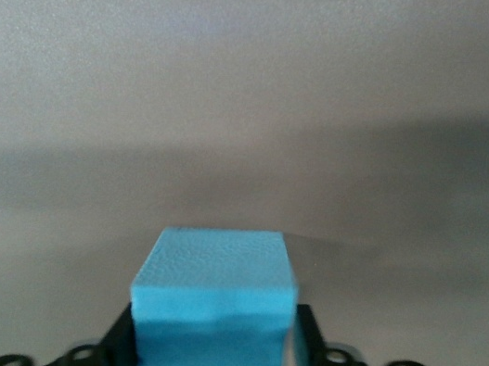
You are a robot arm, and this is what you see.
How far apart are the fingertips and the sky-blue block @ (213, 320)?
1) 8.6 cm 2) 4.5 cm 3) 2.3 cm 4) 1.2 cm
2)
